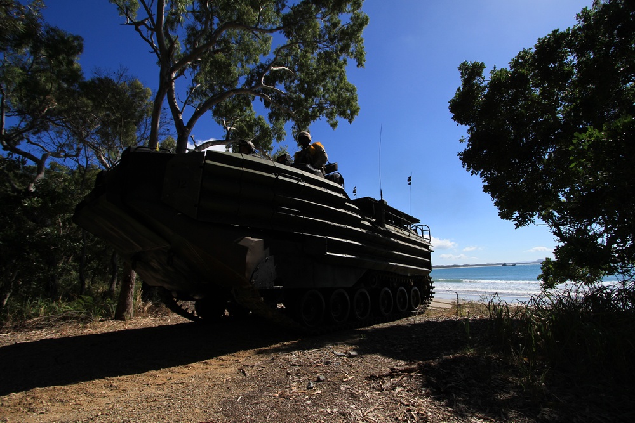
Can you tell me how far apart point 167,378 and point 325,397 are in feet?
6.78

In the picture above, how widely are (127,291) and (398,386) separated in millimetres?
8518

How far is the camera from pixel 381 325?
8219mm

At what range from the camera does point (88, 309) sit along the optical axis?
9.80 m

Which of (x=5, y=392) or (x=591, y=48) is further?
(x=591, y=48)

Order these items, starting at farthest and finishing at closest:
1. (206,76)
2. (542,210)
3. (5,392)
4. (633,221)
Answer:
(206,76) > (542,210) > (633,221) > (5,392)

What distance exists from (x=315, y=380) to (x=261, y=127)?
53.2ft

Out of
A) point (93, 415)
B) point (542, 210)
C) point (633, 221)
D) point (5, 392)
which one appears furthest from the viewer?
point (542, 210)

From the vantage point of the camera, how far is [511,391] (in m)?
3.38

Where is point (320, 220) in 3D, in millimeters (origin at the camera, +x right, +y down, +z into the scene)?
(65, 165, 6785)

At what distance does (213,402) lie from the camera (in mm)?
3420

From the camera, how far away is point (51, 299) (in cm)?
990

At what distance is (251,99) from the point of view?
17359 millimetres

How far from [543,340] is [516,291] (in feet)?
96.0

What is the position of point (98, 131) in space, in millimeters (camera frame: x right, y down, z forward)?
(-9607, -3503, 16000)

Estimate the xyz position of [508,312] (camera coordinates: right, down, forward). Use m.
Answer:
(2.52, 1.33, 4.82)

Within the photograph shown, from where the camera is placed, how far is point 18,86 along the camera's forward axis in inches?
616

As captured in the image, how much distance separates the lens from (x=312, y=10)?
45.6 feet

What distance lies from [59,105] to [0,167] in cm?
442

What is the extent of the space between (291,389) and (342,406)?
681mm

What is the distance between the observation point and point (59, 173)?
1468 cm

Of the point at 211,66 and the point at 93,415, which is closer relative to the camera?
the point at 93,415

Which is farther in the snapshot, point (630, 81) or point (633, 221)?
point (630, 81)
